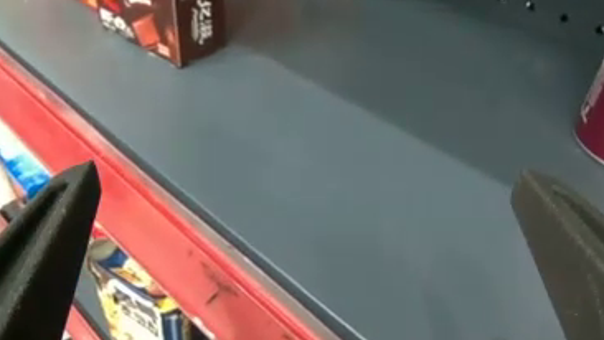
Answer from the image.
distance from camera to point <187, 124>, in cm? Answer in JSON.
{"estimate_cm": 34.4}
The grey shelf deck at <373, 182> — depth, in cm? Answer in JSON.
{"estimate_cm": 31.1}
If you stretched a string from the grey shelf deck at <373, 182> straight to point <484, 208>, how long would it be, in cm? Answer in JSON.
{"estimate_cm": 6.1}
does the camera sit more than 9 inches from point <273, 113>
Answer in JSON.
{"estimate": true}
